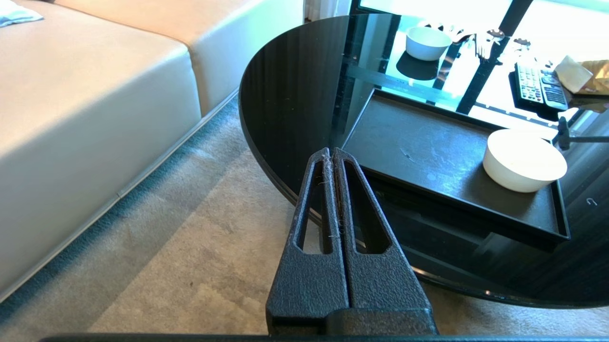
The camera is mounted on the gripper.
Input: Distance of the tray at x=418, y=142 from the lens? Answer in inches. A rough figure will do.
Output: about 22 inches
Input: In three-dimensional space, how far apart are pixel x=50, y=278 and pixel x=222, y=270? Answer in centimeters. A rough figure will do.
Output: about 44 centimeters
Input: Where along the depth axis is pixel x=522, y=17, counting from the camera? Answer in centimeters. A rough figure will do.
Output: about 169 centimeters
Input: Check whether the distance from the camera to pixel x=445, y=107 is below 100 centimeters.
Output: yes
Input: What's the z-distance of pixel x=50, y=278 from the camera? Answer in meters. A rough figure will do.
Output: about 0.80 meters
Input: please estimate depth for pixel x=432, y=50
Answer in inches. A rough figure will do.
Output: about 31 inches
